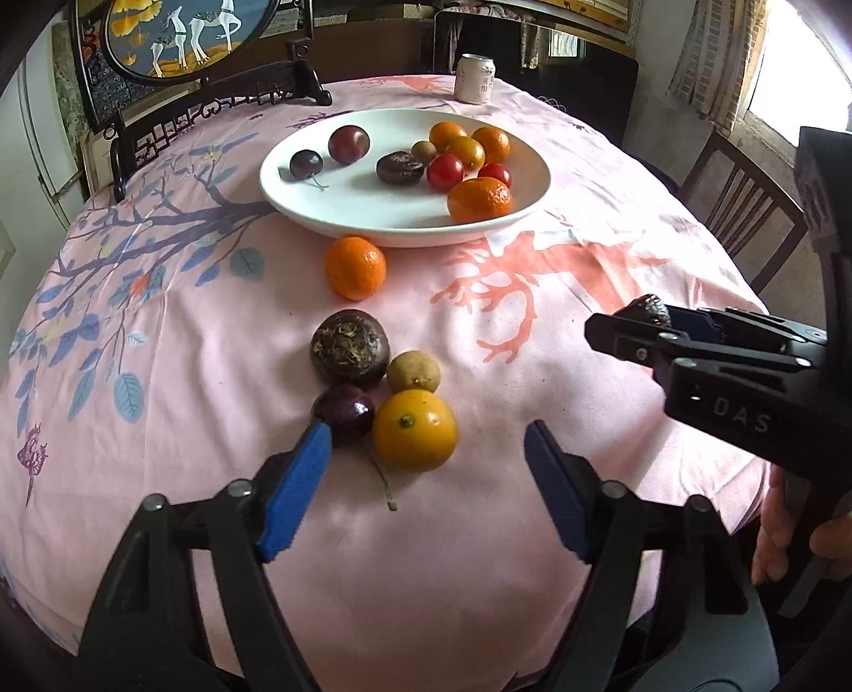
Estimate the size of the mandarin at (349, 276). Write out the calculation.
Actual span ≈ 3.7 cm
Endpoints: (339, 296), (370, 241)
Span in the image = sqrt((370 - 339)^2 + (296 - 241)^2) = 63 px
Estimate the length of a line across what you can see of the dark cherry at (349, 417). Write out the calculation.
Actual span ≈ 2.6 cm
Endpoints: (328, 389), (364, 436)
Span in the image = sqrt((364 - 328)^2 + (436 - 389)^2) = 59 px
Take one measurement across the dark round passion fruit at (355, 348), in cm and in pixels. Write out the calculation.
Actual span ≈ 4.1 cm
Endpoints: (310, 343), (390, 352)
Span in the image = sqrt((390 - 310)^2 + (352 - 343)^2) = 81 px
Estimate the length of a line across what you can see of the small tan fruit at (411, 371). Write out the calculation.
Actual span ≈ 2.5 cm
Endpoints: (386, 372), (440, 371)
Span in the image = sqrt((440 - 386)^2 + (372 - 371)^2) = 54 px
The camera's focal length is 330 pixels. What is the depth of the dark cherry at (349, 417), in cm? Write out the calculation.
Distance from the camera = focal length * actual span / span in the image = 330 * 2.6 / 59 = 14.5 cm
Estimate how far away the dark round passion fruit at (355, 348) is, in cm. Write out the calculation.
Distance from the camera = focal length * actual span / span in the image = 330 * 4.1 / 81 = 16.7 cm
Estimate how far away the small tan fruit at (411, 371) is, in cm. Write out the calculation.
Distance from the camera = focal length * actual span / span in the image = 330 * 2.5 / 54 = 15.3 cm
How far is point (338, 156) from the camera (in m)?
0.266
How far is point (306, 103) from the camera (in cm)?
44.3
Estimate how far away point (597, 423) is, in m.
0.158
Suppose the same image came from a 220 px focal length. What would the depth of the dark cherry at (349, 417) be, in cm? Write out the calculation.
Distance from the camera = focal length * actual span / span in the image = 220 * 2.6 / 59 = 9.7 cm
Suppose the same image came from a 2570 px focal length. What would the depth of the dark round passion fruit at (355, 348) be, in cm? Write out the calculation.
Distance from the camera = focal length * actual span / span in the image = 2570 * 4.1 / 81 = 130.1 cm
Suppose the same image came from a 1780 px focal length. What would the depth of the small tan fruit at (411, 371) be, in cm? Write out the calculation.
Distance from the camera = focal length * actual span / span in the image = 1780 * 2.5 / 54 = 82.4 cm
